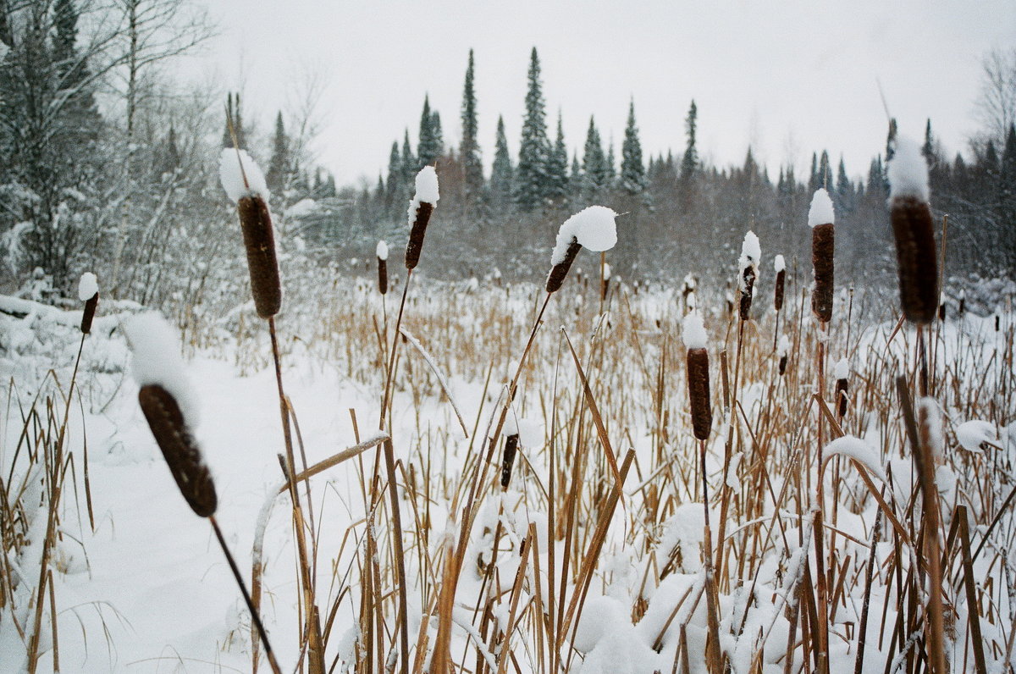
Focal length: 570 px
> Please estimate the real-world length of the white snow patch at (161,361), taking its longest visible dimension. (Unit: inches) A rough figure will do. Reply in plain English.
My estimate is 5 inches.
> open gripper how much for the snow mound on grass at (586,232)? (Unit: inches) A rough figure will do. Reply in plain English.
Looks like 3 inches.
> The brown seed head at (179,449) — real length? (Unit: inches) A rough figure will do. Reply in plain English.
I'd guess 5 inches.
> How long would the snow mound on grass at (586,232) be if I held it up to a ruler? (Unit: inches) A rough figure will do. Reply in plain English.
About 5 inches, I think.
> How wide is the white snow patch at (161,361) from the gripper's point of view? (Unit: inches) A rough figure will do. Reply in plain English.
Somewhere near 2 inches.
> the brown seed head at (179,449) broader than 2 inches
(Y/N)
N
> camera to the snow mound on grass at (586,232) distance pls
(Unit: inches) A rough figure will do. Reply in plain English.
Maybe 37 inches.
